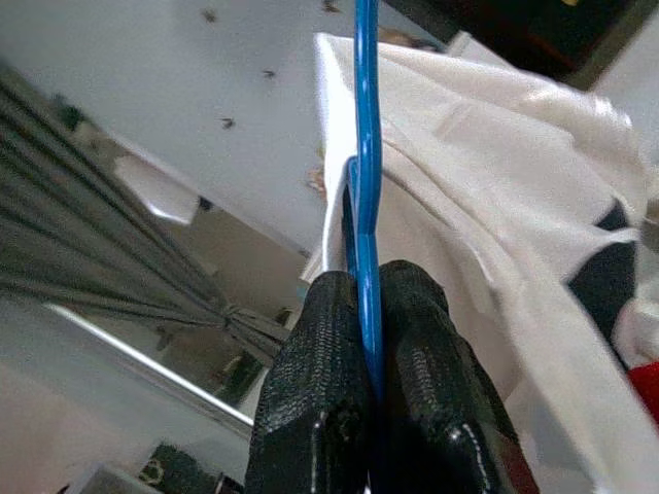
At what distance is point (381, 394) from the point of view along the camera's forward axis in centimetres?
6.7

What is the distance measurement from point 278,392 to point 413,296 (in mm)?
30

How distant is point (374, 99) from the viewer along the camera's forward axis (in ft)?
0.266

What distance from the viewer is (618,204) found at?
0.796 ft

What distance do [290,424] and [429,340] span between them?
2.4 cm

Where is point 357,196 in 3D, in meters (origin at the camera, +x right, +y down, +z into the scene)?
(0.006, -0.009, 0.083)

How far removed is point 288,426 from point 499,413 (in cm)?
3.0

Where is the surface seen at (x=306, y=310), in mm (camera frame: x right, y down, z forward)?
(-4, 12, 76)

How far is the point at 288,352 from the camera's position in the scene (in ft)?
0.221

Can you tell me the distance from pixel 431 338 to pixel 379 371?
0.010 meters

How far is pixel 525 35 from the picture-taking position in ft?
2.920

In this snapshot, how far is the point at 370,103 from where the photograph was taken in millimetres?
81

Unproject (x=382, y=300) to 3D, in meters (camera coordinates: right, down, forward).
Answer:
(0.011, 0.011, 0.080)

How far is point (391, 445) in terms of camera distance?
0.062 m

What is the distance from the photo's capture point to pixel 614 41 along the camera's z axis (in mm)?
859

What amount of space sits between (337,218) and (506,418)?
6.3 centimetres

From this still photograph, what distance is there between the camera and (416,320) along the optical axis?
0.069 metres
